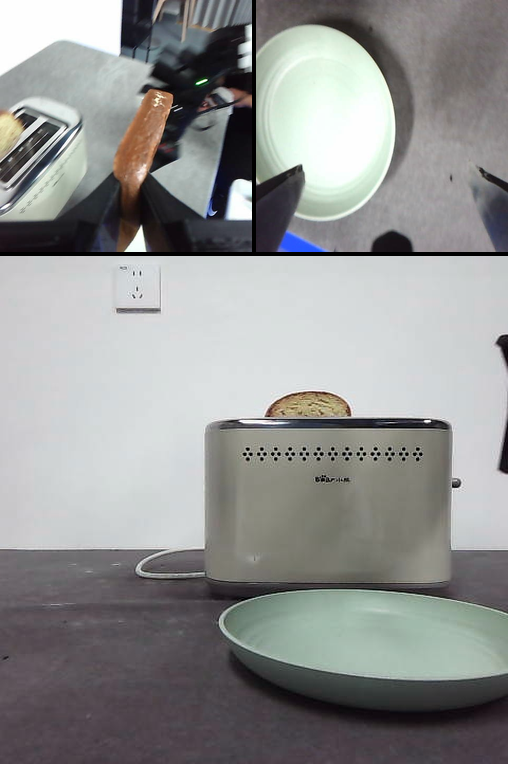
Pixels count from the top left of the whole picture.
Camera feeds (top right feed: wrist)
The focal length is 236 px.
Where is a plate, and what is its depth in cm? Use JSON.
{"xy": [315, 121], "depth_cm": 27.3}
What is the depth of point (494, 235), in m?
0.109
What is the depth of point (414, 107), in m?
0.235
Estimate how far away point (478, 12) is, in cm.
20.8
